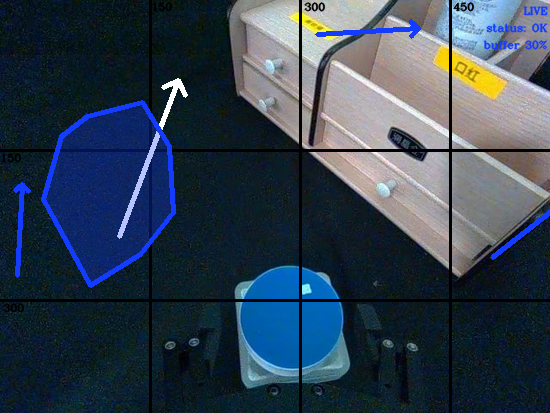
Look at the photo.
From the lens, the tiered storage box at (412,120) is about 21.2 cm away.
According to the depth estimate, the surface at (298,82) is 28.3 cm from the camera.
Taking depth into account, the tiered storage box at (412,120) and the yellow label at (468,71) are 5.8 cm apart.
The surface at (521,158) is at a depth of 22.8 cm.
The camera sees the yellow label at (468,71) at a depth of 22.4 cm.
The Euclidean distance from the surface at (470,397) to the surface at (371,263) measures 9.9 cm.
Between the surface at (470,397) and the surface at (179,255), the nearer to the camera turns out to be the surface at (470,397).
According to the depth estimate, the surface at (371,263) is 25.1 cm from the camera.
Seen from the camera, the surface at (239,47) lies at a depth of 31.6 cm.
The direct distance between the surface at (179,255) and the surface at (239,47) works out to 19.9 cm.
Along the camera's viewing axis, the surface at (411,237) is 26.0 cm out.
